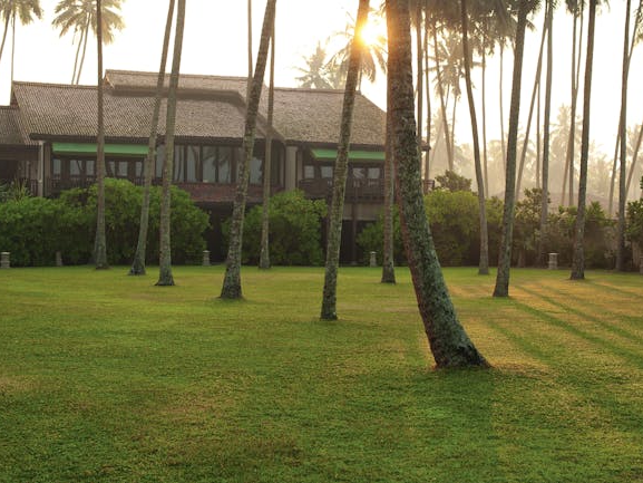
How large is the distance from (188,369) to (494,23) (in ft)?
113

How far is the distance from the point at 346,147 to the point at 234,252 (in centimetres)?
457

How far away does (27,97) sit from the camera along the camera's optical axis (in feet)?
144

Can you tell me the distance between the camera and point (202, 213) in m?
36.8

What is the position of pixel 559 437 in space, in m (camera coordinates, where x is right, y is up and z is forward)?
(1.91, -1.57, 7.07)

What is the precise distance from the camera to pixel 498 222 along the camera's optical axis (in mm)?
38767

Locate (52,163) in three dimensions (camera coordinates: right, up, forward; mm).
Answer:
(-12104, 3516, 40057)

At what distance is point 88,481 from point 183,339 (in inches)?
258

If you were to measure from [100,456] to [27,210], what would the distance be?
1149 inches

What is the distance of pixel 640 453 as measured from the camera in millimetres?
6617

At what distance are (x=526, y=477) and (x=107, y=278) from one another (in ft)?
72.3

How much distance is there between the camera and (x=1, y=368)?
32.0 feet

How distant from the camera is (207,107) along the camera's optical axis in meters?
45.3

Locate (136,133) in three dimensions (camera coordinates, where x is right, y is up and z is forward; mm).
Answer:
(-8507, 4972, 40818)

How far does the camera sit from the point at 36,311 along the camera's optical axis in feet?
51.5

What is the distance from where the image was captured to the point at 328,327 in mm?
14179

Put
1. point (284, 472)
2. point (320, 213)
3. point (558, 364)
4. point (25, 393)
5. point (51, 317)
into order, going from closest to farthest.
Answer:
point (284, 472)
point (25, 393)
point (558, 364)
point (51, 317)
point (320, 213)

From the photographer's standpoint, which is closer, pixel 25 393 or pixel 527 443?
pixel 527 443

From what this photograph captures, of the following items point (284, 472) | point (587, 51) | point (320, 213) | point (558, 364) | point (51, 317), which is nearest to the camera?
point (284, 472)

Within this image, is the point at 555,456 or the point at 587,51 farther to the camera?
the point at 587,51

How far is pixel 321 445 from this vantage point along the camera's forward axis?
6828 mm

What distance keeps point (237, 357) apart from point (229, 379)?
151 cm

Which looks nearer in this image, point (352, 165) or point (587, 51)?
point (587, 51)
